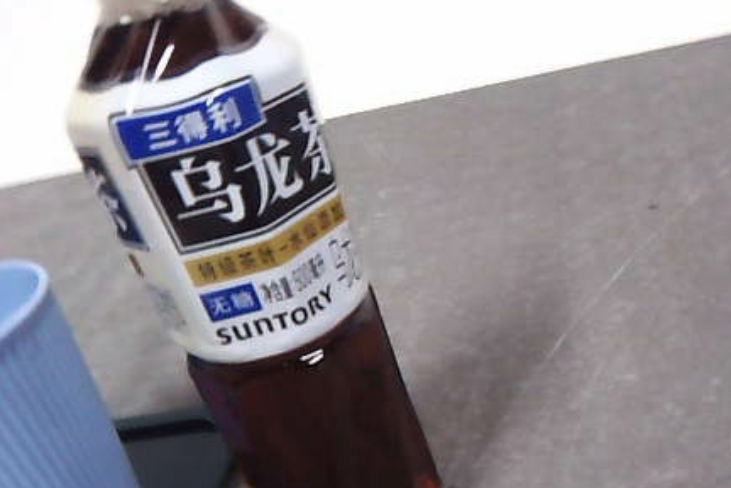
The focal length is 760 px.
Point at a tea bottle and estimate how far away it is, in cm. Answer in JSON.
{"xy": [251, 282], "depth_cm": 19.3}
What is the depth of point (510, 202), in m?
0.484
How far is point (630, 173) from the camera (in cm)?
47.7
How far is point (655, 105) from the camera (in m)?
0.557
